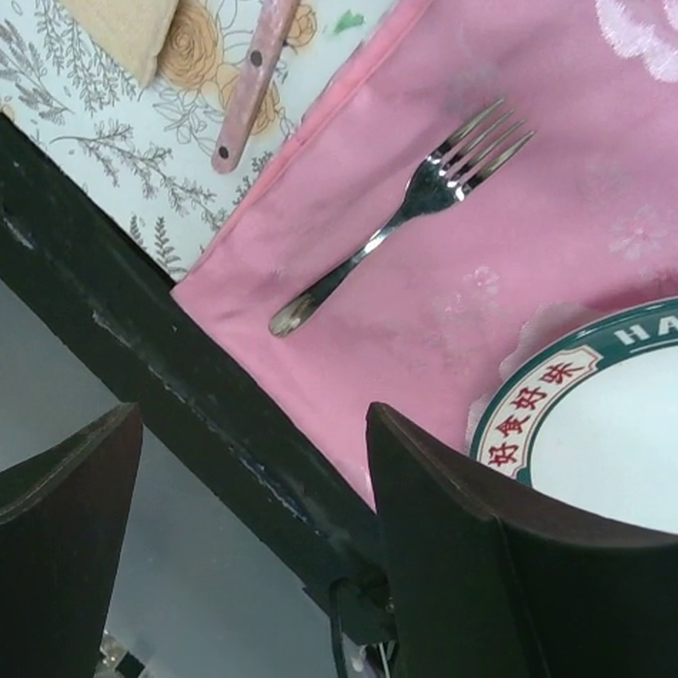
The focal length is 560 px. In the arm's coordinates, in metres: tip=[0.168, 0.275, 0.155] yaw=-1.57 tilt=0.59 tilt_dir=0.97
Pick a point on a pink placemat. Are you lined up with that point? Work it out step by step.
Pink placemat: at (591, 227)
Where the gripper would land: (403, 246)
Error right in the picture ≈ 0.070 m
Error up in the picture ≈ 0.022 m
Picture right, in the arm's axes = (cos(yaw), sin(yaw)) = (cos(-1.57), sin(-1.57)) = (0.001, -1.000)
Picture up, in the arm's axes = (-sin(yaw), cos(yaw)) = (1.000, 0.001)
Move = error right × picture right + error up × picture up = 0.070 × (0.001, -1.000) + 0.022 × (1.000, 0.001) = (0.022, -0.070) m
Goal = tip + move = (0.168, 0.275) + (0.022, -0.070) = (0.190, 0.205) m
Distance to move = √(0.022² + (-0.070)²) = 0.073 m
Lined up (within 0.02 m)? 0.073 ≥ 0.02, so no
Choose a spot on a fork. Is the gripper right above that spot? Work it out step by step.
Fork: at (474, 150)
Where the gripper would land: (403, 246)
Error right in the picture ≈ 0.023 m
Error up in the picture ≈ 0.045 m
Picture right, in the arm's axes = (cos(yaw), sin(yaw)) = (cos(-1.57), sin(-1.57)) = (0.001, -1.000)
Picture up, in the arm's axes = (-sin(yaw), cos(yaw)) = (1.000, 0.001)
Move = error right × picture right + error up × picture up = 0.023 × (0.001, -1.000) + 0.045 × (1.000, 0.001) = (0.045, -0.023) m
Goal = tip + move = (0.168, 0.275) + (0.045, -0.023) = (0.213, 0.252) m
Distance to move = √(0.045² + (-0.023)²) = 0.051 m
Lined up (within 0.02 m)? 0.051 ≥ 0.02, so no
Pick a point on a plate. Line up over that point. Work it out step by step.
Plate: at (601, 421)
Where the gripper would land: (403, 246)
Error right in the picture ≈ 0.097 m
Error up in the picture ≈ -0.062 m
Picture right, in the arm's axes = (cos(yaw), sin(yaw)) = (cos(-1.57), sin(-1.57)) = (0.001, -1.000)
Picture up, in the arm's axes = (-sin(yaw), cos(yaw)) = (1.000, 0.001)
Move = error right × picture right + error up × picture up = 0.097 × (0.001, -1.000) + (-0.062) × (1.000, 0.001) = (-0.062, -0.097) m
Goal = tip + move = (0.168, 0.275) + (-0.062, -0.097) = (0.106, 0.178) m
Distance to move = √((-0.062)² + (-0.097)²) = 0.115 m
Already lined up (within 0.02 m)? 0.115 ≥ 0.02, so no
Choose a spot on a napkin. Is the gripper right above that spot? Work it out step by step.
Napkin: at (129, 24)
Where the gripper would land: (403, 246)
Error right in the picture ≈ -0.146 m
Error up in the picture ≈ 0.084 m
Picture right, in the arm's axes = (cos(yaw), sin(yaw)) = (cos(-1.57), sin(-1.57)) = (0.001, -1.000)
Picture up, in the arm's axes = (-sin(yaw), cos(yaw)) = (1.000, 0.001)
Move = error right × picture right + error up × picture up = -0.146 × (0.001, -1.000) + 0.084 × (1.000, 0.001) = (0.084, 0.146) m
Goal = tip + move = (0.168, 0.275) + (0.084, 0.146) = (0.252, 0.421) m
Distance to move = √(0.084² + 0.146²) = 0.168 m
Lined up (within 0.02 m)? 0.168 ≥ 0.02, so no
